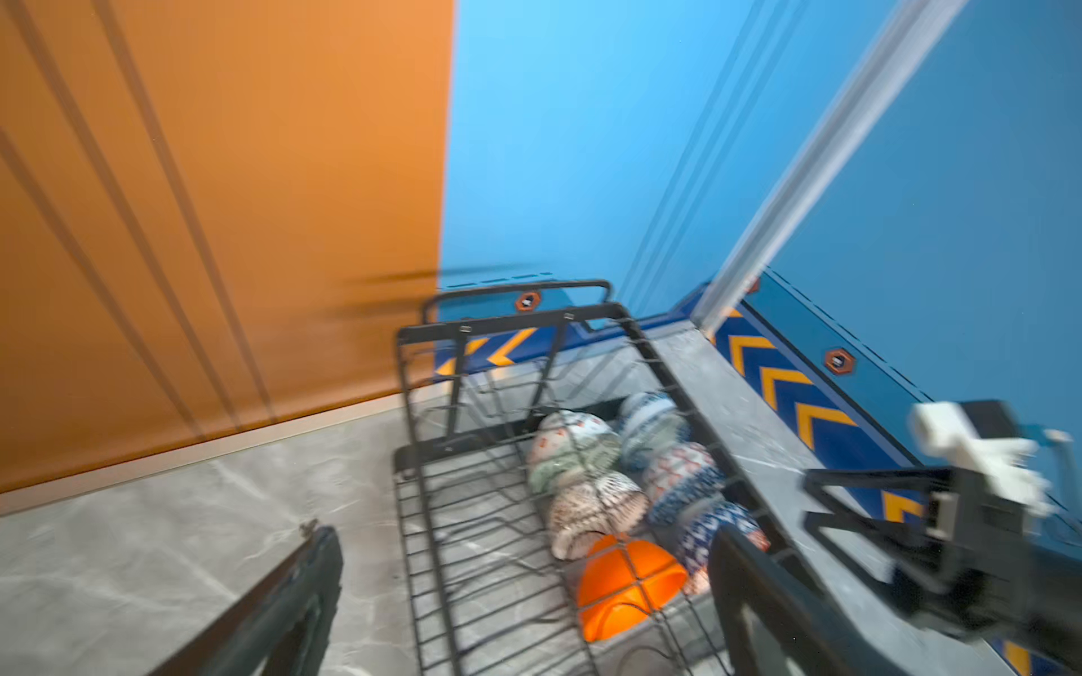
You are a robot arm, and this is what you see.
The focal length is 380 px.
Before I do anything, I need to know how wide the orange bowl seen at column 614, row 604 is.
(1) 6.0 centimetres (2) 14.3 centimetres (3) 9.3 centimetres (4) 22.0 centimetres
3
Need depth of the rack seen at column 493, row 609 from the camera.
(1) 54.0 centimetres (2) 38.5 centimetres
2
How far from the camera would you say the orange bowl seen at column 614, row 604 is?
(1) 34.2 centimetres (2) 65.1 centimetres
1
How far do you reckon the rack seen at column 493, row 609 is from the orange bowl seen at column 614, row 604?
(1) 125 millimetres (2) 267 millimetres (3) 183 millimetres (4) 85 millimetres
1
